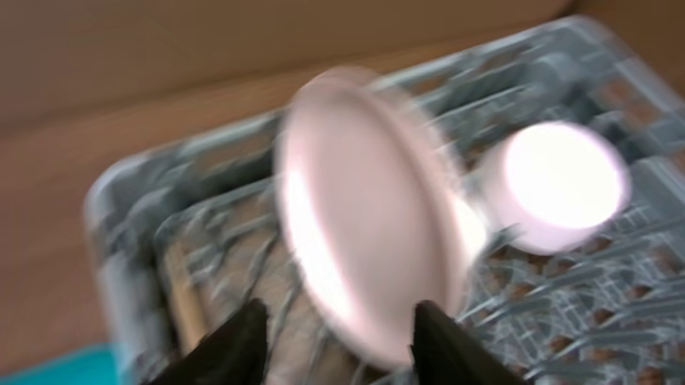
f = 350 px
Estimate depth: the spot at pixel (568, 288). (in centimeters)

approximately 32.4 cm

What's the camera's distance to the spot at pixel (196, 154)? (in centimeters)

approximately 27.1 cm

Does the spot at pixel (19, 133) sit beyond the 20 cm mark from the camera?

yep

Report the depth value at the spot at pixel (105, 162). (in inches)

approximately 14.1 in

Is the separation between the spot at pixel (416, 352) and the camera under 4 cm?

nope

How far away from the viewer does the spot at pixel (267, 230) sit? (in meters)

approximately 0.327 m

